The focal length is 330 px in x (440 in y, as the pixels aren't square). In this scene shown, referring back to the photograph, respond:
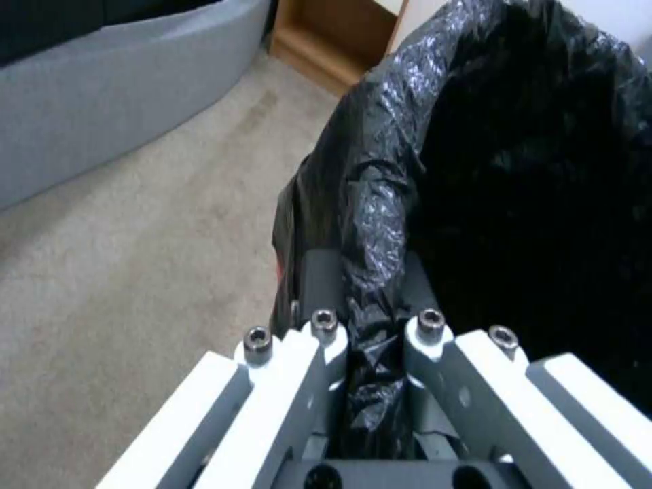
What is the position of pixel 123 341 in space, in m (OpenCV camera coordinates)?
(-0.291, 0.104, 0.471)

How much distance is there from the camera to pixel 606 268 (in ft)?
0.641

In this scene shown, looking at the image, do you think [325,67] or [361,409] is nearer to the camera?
[361,409]

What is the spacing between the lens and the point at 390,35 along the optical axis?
125.6 cm

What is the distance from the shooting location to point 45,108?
487 mm

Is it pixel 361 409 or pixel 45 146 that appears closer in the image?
pixel 361 409

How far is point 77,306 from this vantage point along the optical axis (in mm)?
471

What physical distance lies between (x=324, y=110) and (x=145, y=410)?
0.866m

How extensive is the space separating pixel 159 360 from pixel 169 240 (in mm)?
181

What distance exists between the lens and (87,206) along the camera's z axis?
0.566 meters

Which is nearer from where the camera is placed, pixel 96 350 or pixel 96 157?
pixel 96 350

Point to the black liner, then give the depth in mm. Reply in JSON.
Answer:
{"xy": [370, 224], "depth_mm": 99}

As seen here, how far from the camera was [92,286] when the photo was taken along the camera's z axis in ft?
1.623

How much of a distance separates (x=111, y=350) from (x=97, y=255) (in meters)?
0.138

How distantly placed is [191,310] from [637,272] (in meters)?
0.532

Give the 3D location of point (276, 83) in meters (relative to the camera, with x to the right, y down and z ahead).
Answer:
(-0.166, -0.390, 1.073)

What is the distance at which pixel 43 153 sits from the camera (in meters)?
0.513

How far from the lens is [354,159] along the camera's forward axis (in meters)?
0.108
